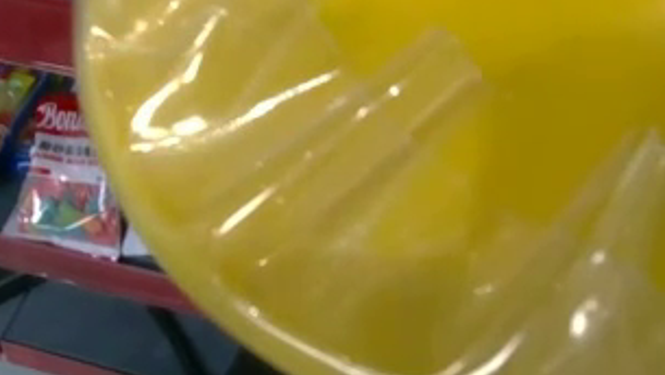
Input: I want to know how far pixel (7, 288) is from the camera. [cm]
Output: 121.2 cm
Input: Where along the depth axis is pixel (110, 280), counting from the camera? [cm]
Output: 78.9 cm
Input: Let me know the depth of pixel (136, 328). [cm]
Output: 116.6 cm
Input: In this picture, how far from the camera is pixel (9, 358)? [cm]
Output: 122.1 cm
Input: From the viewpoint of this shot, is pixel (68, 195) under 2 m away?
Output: yes
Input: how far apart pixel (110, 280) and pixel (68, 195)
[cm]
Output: 9.7 cm
